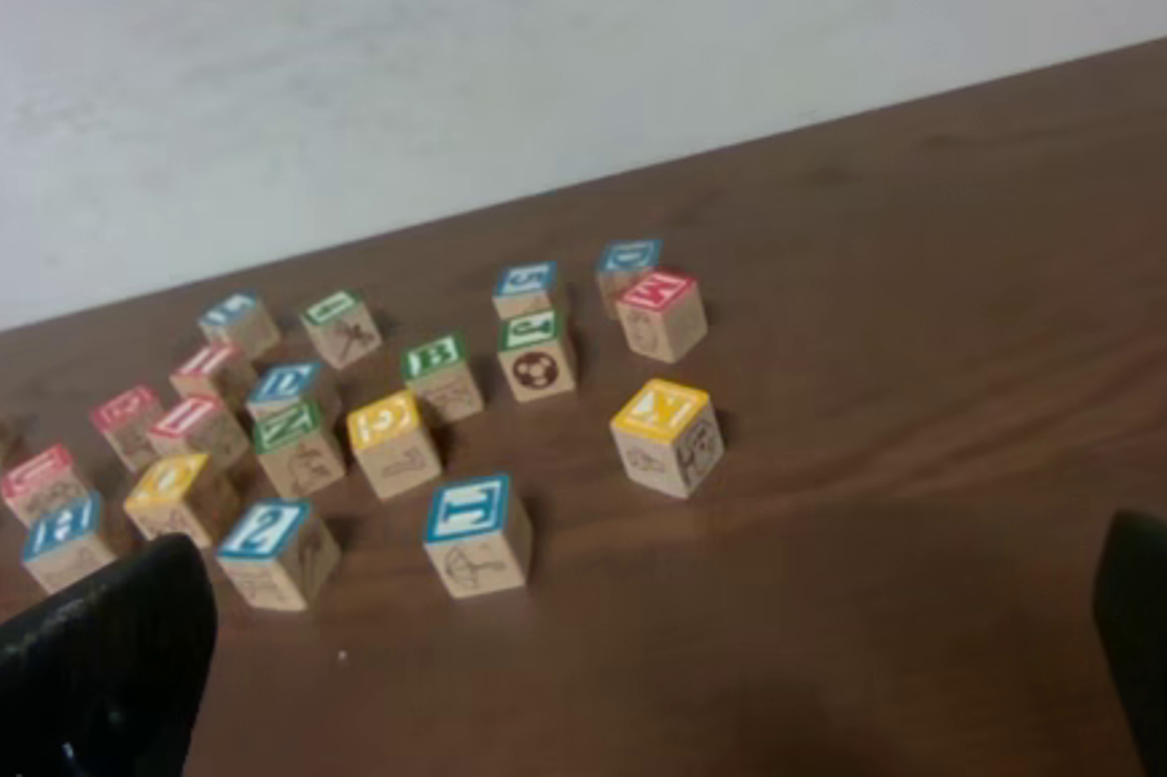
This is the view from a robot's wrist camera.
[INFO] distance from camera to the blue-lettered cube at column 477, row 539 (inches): 12.1
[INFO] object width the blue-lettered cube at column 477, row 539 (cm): 3.9
